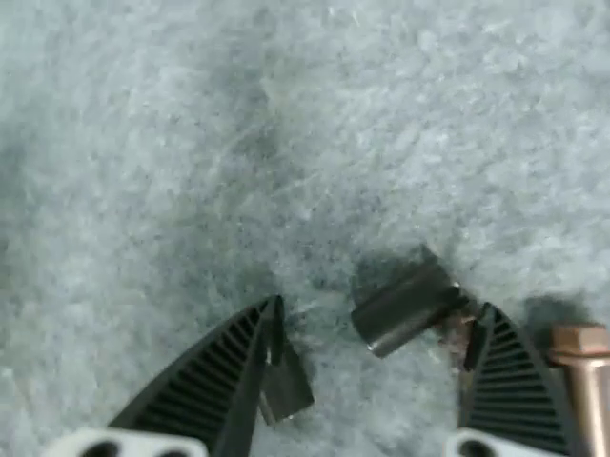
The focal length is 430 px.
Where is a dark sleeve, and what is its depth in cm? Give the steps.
Pixel: (405, 303)
Edges: (359, 335), (448, 278)
Size in the image = √((448 − 359)² + (335 − 278)²) = 106 px
Real size ≈ 3.2 cm
Depth = focal length × real size / size in the image = 430 × 3.2 / 106 = 13.0 cm
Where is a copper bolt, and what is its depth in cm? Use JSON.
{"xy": [576, 367], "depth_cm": 11.4}
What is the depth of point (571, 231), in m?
0.129
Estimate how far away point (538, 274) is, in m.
0.129
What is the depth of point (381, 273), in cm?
14.4
